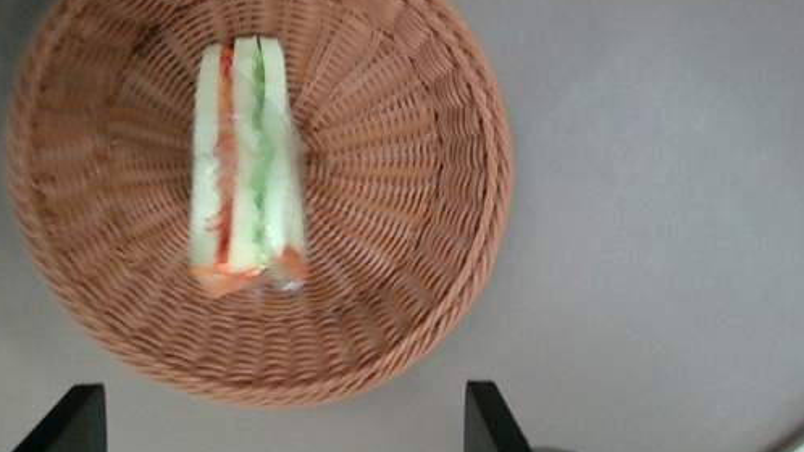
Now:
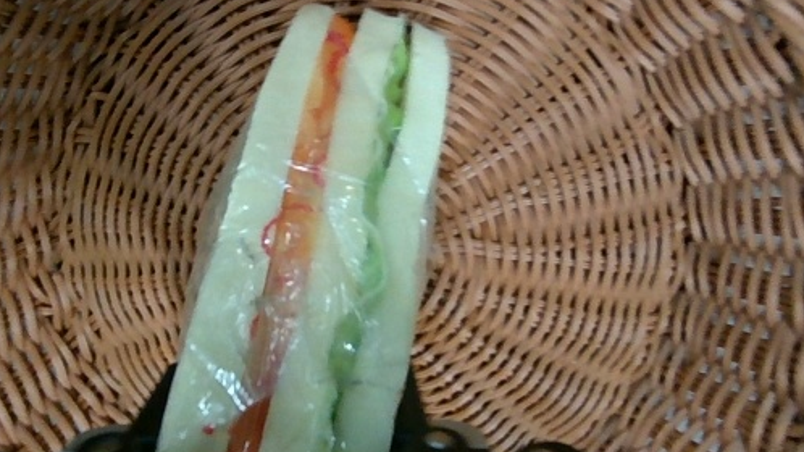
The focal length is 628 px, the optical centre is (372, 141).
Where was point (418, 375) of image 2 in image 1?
[330, 214]
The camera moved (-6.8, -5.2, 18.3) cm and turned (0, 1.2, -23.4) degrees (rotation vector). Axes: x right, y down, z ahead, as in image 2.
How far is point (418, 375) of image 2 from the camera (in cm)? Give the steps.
In image 1: (330, 214)
Lens distortion: small
Without the rotation = (330, 214) rotated by (0, -1.2, 23.4) degrees = (292, 189)
Disparity in y = 189 − 375 = -186 px
Pixels from centre = 189 − 141 = 48 px
Depth = (focal length × move down − pixels from centre × move ahead) ÷ disparity = (628 × (-5.2) − 48 × 18.3) ÷ (-186) = (-3265.6 − 878.4) ÷ (-186) = -4144 ÷ (-186) = 22.3 cm
